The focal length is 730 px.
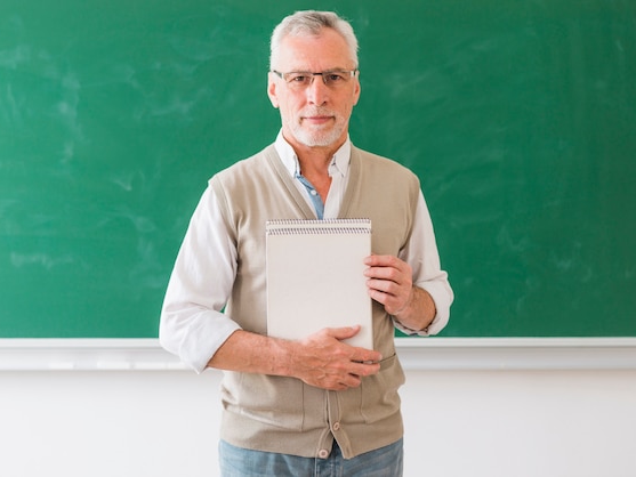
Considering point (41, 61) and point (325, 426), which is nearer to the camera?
point (325, 426)

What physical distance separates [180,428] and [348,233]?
1.20 metres

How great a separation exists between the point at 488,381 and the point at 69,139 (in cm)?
149

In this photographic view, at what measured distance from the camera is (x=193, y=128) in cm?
218

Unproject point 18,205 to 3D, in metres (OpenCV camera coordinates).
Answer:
(-0.89, -0.10, 2.17)

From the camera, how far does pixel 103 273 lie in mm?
2187

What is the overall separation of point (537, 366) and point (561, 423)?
0.22m

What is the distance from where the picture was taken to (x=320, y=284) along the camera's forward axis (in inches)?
53.8

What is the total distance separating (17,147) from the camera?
2.16m

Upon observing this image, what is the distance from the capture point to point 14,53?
7.07ft

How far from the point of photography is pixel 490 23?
2.18 metres

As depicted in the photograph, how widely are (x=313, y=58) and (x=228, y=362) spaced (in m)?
0.61

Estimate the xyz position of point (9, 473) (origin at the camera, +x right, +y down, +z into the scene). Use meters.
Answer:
(-0.96, 0.73, 2.27)

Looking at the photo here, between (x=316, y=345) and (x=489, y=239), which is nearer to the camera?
(x=316, y=345)

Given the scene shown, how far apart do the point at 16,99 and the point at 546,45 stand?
159 cm

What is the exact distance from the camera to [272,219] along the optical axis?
1430 millimetres

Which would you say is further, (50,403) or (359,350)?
(50,403)

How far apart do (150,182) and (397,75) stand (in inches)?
31.9

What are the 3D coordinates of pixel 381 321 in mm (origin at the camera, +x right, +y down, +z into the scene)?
(131, 169, 1484)

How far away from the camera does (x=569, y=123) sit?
7.20 feet

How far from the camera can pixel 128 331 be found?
7.25 feet
